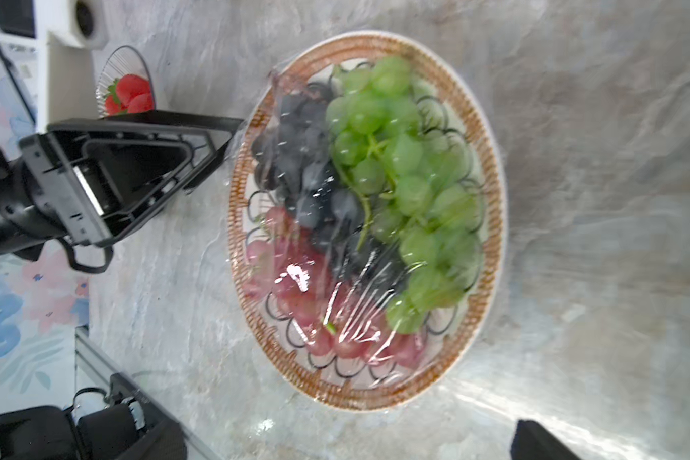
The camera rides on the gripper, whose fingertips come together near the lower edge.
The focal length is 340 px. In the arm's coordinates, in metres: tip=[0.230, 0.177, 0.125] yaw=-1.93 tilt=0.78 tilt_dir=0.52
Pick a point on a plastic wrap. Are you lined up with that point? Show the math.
Plastic wrap: pixel (371, 219)
Where the gripper would land, going straight down: (459, 364)
Error right in the picture ≈ -0.045 m
Error up in the picture ≈ 0.064 m
Picture right, in the arm's axes = (cos(yaw), sin(yaw)) = (cos(-1.93), sin(-1.93)) = (-0.352, -0.936)
Picture up, in the arm's axes = (-sin(yaw), cos(yaw)) = (0.936, -0.352)
Move = error right * picture right + error up * picture up = -0.045 * (-0.352, -0.936) + 0.064 * (0.936, -0.352) = (0.076, 0.020) m
Goal = tip + move = (0.230, 0.177) + (0.076, 0.020) = (0.306, 0.197) m
Length of the move = sqrt(0.076^2 + 0.020^2) = 0.079 m
Lined up (within 0.02 m)? 0.079 >= 0.02, so no
